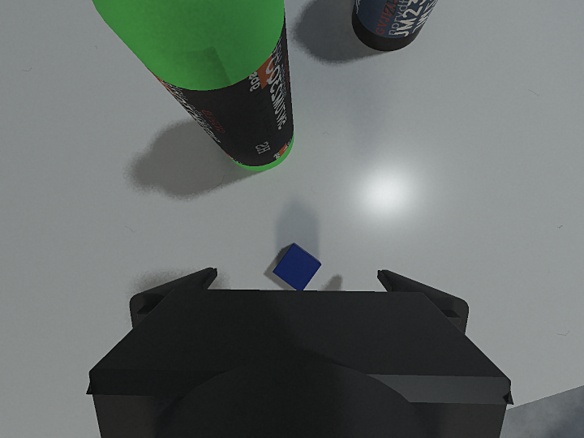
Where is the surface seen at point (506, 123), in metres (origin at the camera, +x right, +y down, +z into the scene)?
(0.187, -0.083, 0.210)

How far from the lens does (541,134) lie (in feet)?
0.684

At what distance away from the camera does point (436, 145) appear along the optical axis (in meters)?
0.211

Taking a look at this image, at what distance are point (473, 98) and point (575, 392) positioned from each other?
4.965 feet

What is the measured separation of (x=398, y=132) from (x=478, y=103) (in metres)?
0.075

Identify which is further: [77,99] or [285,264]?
[77,99]

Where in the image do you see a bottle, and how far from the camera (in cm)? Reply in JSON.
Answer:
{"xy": [217, 67], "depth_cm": 8.5}

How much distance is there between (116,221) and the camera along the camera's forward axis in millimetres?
219

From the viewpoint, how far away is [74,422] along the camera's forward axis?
0.208 metres

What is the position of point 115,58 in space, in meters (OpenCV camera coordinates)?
(-0.168, -0.153, 0.230)

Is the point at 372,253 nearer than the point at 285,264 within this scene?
No

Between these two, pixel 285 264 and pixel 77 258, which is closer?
pixel 285 264

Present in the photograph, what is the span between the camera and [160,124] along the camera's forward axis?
0.733ft

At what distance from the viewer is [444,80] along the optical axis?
0.215 metres

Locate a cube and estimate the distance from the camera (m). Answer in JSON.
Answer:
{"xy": [297, 267], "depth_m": 0.182}

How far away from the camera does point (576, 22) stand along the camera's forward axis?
0.214 meters

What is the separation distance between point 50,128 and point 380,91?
1.016 feet

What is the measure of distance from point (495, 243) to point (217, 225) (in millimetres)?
240

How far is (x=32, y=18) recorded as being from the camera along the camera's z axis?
23.6 centimetres
